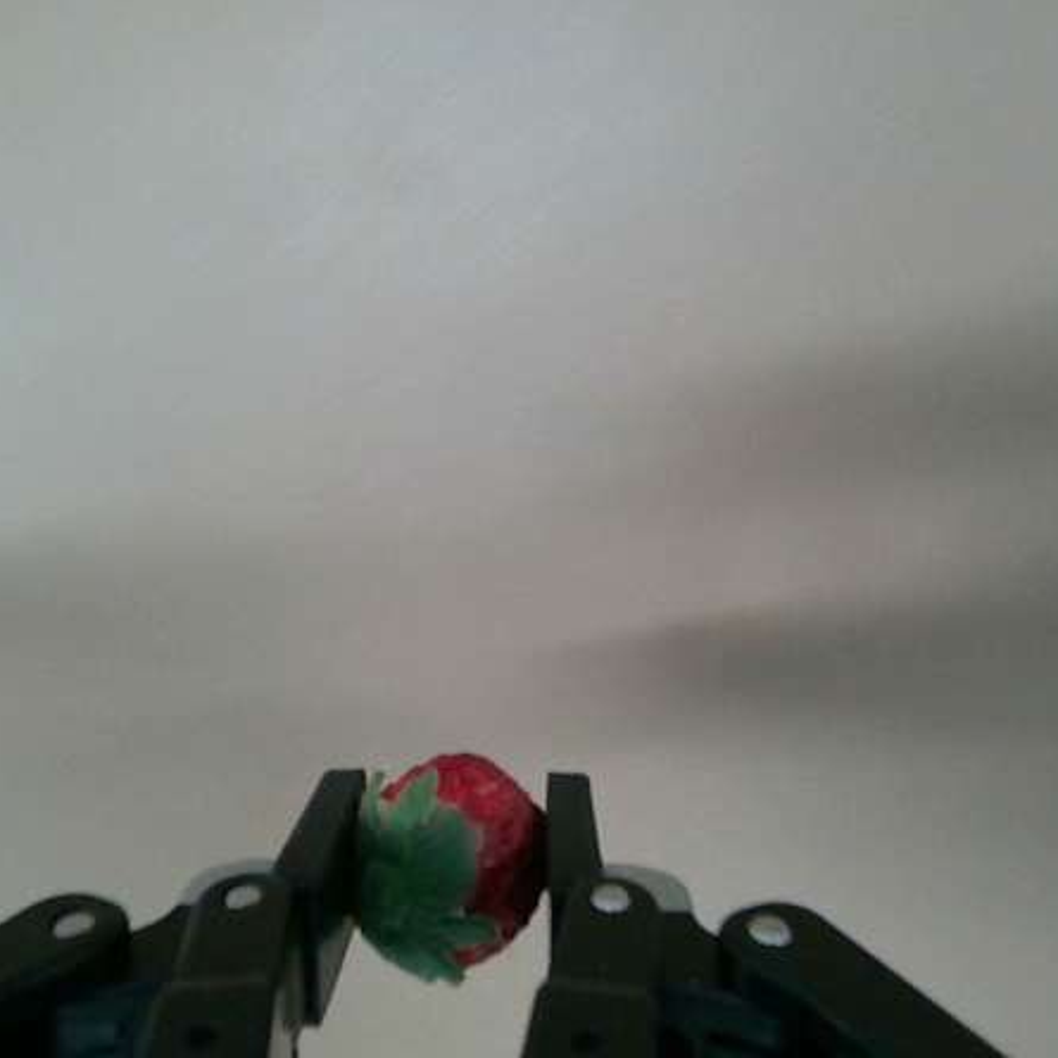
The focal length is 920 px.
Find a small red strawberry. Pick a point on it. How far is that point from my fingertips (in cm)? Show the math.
Where the fingertips would meet: at (459, 826), depth ~ 16.4 cm
Small red strawberry: at (452, 833), depth ~ 13.3 cm
Ahead = object depth - fingertip depth = 13.3 - 16.4 = -3.1 cm
Right of the fingertips ~ 0.1 cm
Down from the fingertips ~ -1.0 cm
Straight-line distance = sqrt(ahead**2 + right**2 + down**2) = sqrt((-3.1)**2 + 0.1**2 + (-1.0)**2) = 3.3 cm
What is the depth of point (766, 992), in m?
0.100
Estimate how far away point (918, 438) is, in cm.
22.5
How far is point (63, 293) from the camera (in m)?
0.271
